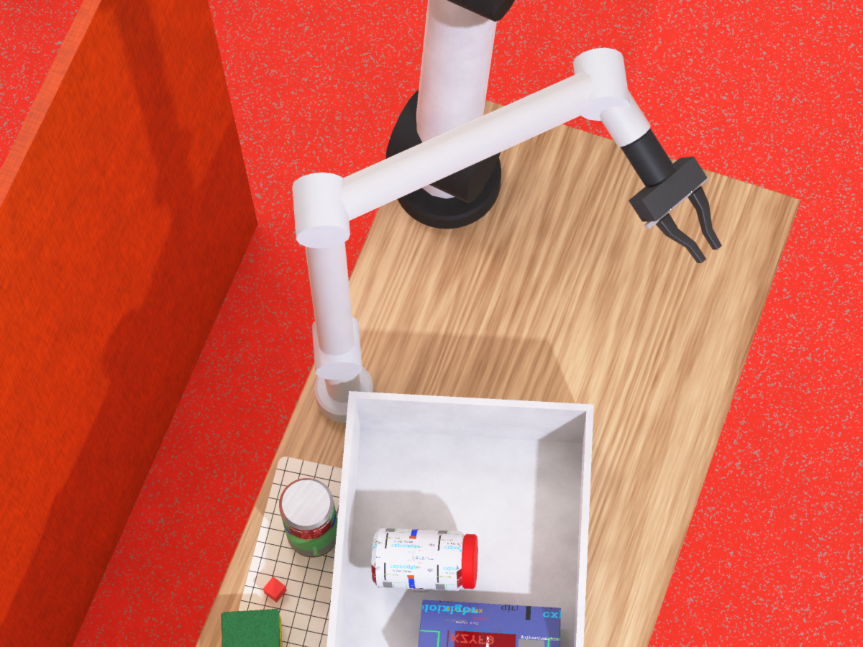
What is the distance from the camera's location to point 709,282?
117.29 inches

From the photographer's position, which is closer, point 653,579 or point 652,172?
point 652,172

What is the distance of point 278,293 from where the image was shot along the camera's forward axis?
3768 mm

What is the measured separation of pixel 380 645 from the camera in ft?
9.186

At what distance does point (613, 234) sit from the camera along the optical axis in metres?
3.009

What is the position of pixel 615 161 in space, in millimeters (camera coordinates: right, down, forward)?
(245, -216, 3050)

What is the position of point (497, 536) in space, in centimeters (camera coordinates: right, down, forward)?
(8.2, 26.6, 284.9)

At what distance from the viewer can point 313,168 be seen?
3.855 m

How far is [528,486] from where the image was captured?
287.4 centimetres

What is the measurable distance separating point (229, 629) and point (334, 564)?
0.165 metres

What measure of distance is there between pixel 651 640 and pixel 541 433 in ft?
2.529

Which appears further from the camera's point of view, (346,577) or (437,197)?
(437,197)

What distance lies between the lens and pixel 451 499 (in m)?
2.869

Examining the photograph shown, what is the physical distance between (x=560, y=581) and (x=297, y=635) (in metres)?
0.331

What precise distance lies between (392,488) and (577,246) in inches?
16.24

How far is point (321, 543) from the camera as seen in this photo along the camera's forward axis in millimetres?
2800

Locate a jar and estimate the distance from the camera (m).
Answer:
(424, 559), 2.734 m
